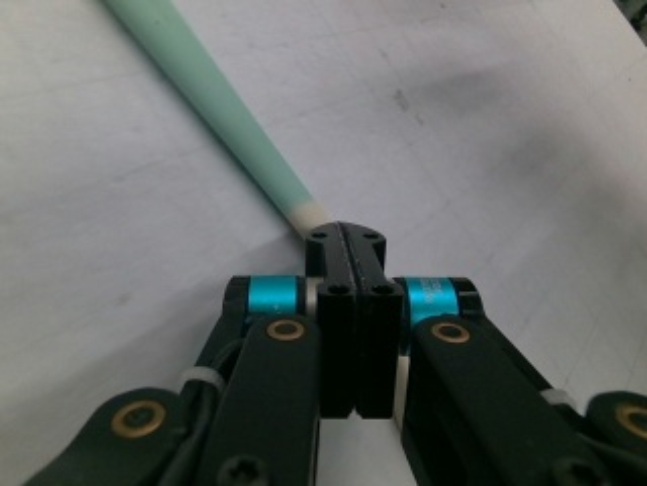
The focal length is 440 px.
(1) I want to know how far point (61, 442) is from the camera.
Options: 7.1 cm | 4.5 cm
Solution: 7.1 cm
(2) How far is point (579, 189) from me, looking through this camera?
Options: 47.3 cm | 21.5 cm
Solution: 21.5 cm
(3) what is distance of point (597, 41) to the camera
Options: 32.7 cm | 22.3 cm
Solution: 32.7 cm
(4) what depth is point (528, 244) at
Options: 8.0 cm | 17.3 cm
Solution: 17.3 cm
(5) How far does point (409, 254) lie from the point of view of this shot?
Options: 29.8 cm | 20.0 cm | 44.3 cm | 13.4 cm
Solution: 13.4 cm
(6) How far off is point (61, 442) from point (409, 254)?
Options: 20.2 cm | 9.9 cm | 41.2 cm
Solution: 9.9 cm
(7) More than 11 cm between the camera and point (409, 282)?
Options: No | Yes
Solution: No
